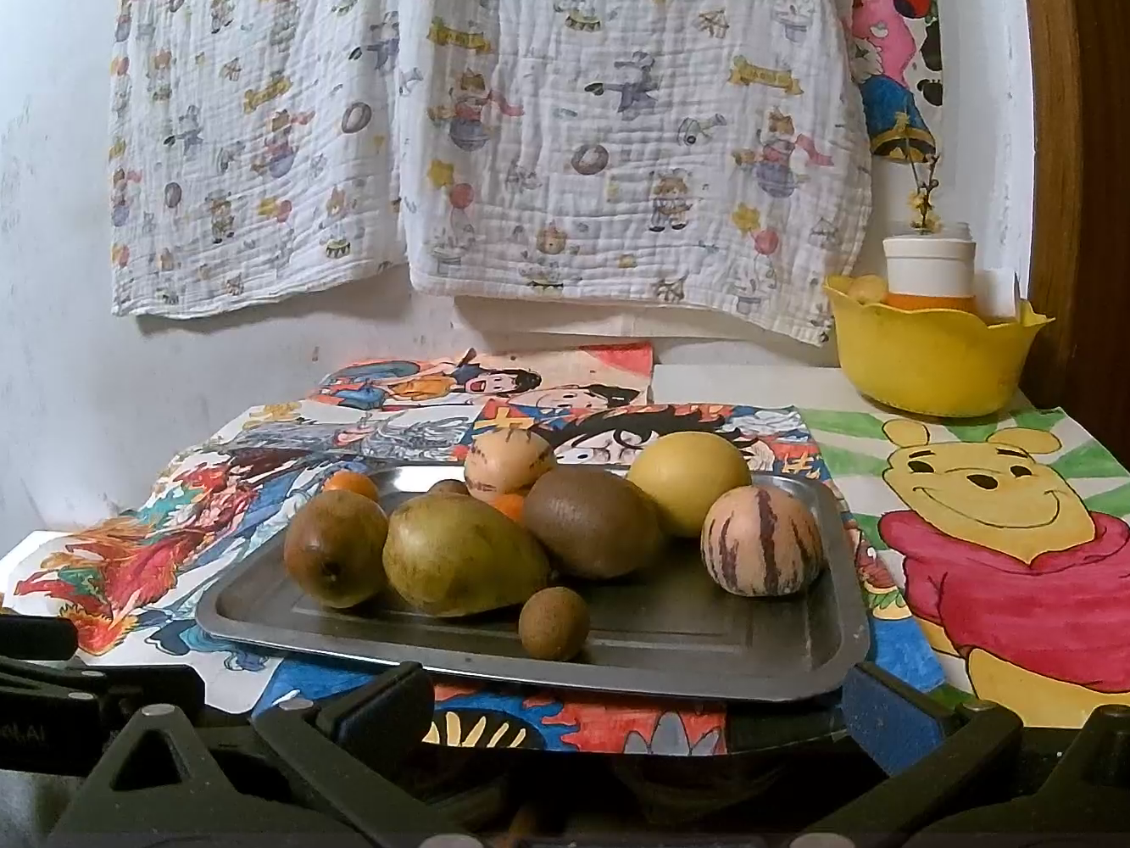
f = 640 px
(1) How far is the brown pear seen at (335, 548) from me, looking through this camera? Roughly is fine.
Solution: Roughly 24 cm from the viewpoint.
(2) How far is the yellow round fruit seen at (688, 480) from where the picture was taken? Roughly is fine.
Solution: Its depth is about 30 cm.
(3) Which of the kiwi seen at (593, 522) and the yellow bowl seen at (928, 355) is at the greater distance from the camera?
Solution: My answer is the yellow bowl.
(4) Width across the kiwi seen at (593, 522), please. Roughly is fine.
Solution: Around 5 cm, I'd say.
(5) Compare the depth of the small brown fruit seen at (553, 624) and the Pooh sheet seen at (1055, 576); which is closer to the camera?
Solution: The small brown fruit is nearer.
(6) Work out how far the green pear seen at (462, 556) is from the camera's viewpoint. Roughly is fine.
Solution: 25 cm from the camera.
